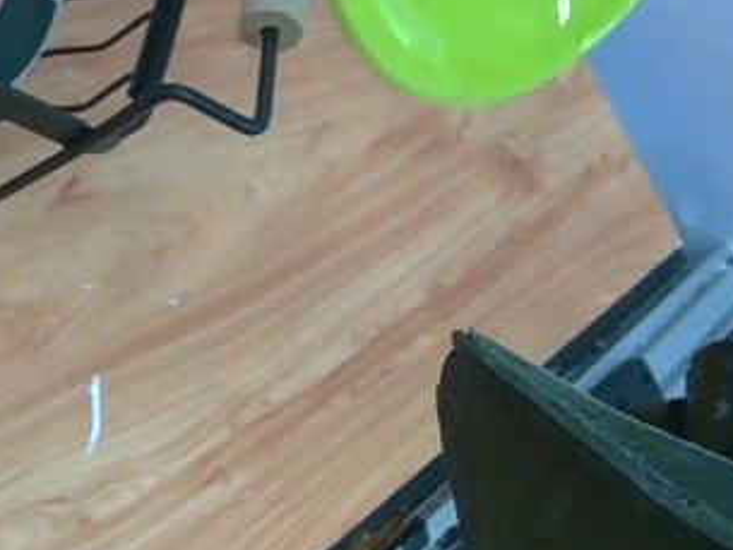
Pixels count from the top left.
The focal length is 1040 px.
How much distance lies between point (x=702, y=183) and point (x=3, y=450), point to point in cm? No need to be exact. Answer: 67 centimeters
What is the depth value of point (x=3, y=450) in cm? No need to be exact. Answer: 40 centimeters
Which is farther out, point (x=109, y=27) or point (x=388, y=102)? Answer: Point (x=388, y=102)
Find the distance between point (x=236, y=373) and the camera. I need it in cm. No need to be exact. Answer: 50 centimeters
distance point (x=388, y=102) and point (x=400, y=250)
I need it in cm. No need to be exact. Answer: 10 centimeters
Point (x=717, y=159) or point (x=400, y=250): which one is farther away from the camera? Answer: Point (x=717, y=159)
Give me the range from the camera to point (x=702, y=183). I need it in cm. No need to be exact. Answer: 91 centimeters
